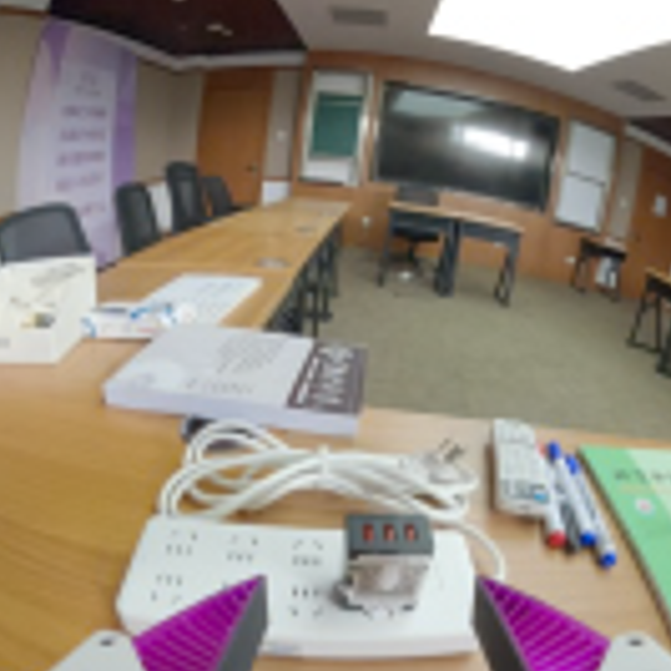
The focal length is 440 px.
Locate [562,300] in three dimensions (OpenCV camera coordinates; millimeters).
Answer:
(2528, -488, 4530)

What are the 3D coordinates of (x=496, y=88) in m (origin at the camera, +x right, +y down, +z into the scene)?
(1.915, -3.274, 4.710)

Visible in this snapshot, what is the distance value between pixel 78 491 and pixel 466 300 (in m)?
3.847

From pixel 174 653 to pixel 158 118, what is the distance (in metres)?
5.691

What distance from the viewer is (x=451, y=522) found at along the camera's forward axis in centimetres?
29.7

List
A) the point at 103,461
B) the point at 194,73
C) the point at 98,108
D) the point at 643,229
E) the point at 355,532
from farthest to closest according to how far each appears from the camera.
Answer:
the point at 643,229 > the point at 194,73 > the point at 98,108 > the point at 103,461 > the point at 355,532

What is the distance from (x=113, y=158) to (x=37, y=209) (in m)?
3.099

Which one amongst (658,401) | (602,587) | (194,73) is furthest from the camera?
(194,73)

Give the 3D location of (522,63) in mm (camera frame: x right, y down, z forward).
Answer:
(1938, -3200, 3906)

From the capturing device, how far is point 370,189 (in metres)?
5.325

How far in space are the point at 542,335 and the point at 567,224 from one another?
112.94 inches

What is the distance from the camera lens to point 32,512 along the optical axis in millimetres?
283

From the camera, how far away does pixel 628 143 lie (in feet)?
15.639

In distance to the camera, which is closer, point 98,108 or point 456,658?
point 456,658

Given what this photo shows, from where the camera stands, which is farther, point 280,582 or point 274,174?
point 274,174

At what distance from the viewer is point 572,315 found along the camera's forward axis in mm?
4032

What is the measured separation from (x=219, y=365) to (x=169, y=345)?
0.315 feet

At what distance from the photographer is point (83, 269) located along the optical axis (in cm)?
62.4

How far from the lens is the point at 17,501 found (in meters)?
0.291

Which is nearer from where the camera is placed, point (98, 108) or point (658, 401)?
point (658, 401)

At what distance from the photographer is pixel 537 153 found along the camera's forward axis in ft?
16.219

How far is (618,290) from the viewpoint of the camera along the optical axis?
5.176 m

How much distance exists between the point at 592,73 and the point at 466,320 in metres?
3.215
